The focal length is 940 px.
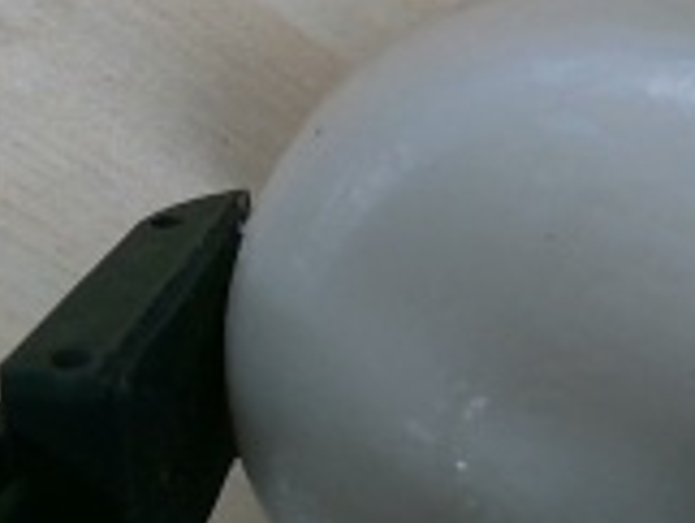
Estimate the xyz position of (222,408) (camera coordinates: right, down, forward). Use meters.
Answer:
(-0.011, 0.013, 0.091)

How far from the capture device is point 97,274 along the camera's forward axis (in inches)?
3.32

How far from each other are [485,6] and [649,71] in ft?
0.05

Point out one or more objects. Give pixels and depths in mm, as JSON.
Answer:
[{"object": "smooth white ball", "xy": [589, 218], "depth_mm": 71}]

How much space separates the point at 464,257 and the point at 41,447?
0.111 feet

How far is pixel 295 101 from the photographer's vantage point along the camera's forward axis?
11.5 centimetres

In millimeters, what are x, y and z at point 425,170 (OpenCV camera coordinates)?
(6, -7, 73)

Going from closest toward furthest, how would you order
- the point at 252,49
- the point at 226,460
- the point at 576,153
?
1. the point at 576,153
2. the point at 226,460
3. the point at 252,49

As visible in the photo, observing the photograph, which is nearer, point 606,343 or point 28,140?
point 606,343

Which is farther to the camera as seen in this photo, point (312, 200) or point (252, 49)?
point (252, 49)

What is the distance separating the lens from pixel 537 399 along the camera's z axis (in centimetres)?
7.7

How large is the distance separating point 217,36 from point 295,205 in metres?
0.04

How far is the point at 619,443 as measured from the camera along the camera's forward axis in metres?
0.08

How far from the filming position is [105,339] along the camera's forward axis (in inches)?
2.93

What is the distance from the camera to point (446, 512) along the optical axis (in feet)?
0.27

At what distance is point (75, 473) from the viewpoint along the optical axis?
2.86 inches

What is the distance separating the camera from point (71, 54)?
0.12 m

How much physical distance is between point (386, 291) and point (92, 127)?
58 millimetres
